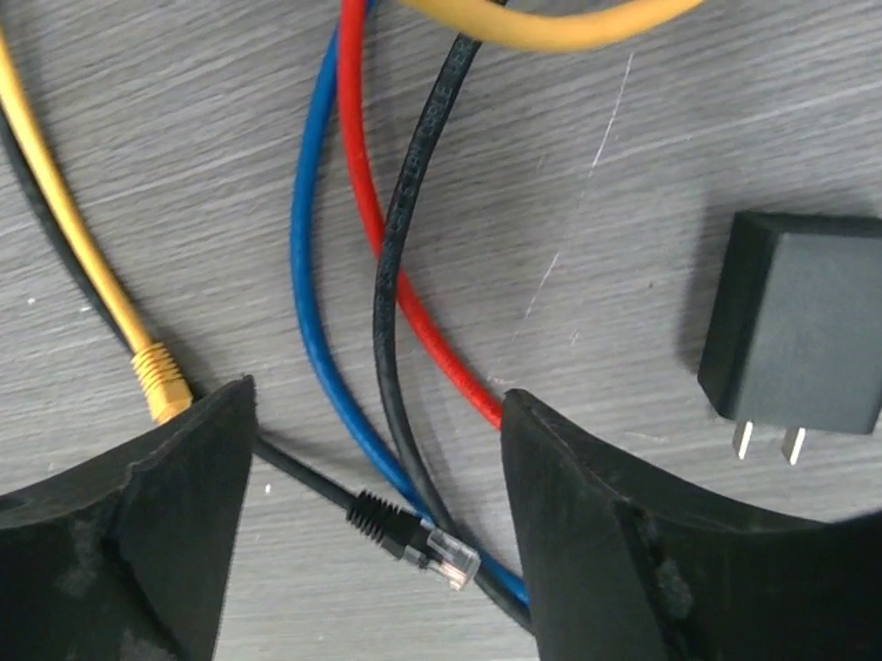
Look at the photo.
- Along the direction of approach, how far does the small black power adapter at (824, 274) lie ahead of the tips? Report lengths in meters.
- 0.012 meters in the pointing direction.
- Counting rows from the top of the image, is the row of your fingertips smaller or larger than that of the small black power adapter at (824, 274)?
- The row number is larger for the fingertips.
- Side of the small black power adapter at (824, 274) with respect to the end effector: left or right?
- Right, as far as I can tell.
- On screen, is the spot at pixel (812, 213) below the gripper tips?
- No.
